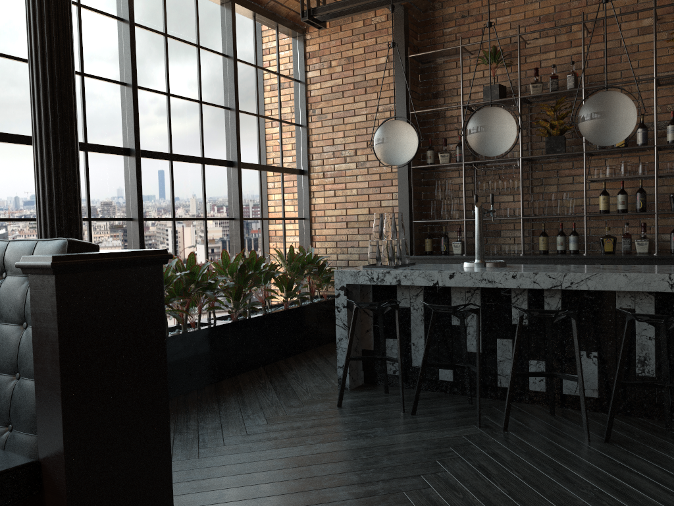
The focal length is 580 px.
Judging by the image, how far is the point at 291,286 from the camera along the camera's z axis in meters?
5.67

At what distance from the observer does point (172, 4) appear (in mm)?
5089

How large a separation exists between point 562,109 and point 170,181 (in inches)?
148

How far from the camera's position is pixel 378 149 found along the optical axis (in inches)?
172

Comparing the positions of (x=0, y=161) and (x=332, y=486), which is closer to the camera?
(x=332, y=486)

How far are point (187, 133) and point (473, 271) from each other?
2880 millimetres

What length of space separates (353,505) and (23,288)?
1.61 m

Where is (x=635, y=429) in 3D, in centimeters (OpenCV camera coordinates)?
(171, 102, 335)

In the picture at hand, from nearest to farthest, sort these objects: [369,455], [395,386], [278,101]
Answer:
[369,455] < [395,386] < [278,101]

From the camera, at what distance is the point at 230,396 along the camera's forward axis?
429 centimetres

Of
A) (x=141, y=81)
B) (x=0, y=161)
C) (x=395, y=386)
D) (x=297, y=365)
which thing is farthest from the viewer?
(x=297, y=365)

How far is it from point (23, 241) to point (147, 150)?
284cm

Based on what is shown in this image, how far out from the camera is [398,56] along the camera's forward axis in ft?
20.0

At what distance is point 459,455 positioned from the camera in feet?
10.1

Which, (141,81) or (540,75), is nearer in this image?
(141,81)

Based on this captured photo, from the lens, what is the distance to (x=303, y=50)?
6674 mm

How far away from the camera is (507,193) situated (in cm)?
600

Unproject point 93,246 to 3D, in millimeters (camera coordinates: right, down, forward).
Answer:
(-867, -25, 2080)

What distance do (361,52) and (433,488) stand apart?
4.88 metres

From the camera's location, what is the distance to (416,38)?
6.36 m

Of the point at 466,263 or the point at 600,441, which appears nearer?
the point at 600,441

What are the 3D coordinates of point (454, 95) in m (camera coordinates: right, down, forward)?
(1.26, -1.68, 6.24)

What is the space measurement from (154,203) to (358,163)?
2.40 meters
